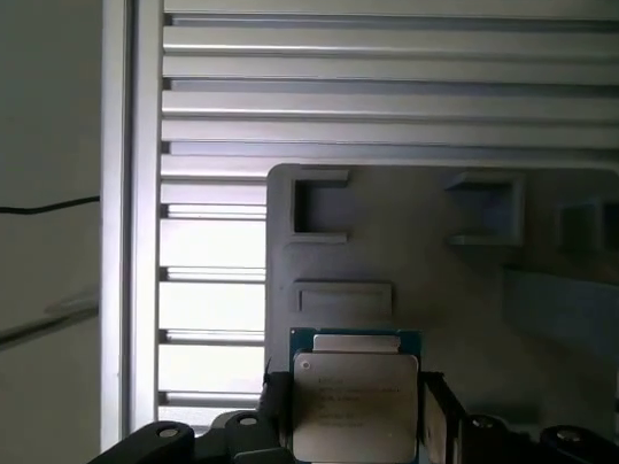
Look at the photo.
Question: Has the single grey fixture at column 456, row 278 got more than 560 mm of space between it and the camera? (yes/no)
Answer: No.

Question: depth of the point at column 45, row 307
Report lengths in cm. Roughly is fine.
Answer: 114 cm.

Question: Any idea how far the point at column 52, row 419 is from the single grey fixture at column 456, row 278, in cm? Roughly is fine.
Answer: 122 cm.

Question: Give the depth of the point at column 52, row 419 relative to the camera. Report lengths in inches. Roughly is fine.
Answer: 45 in.

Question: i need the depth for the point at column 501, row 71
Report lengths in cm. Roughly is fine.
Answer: 28 cm.

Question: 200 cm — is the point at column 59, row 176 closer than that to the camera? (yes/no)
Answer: Yes.

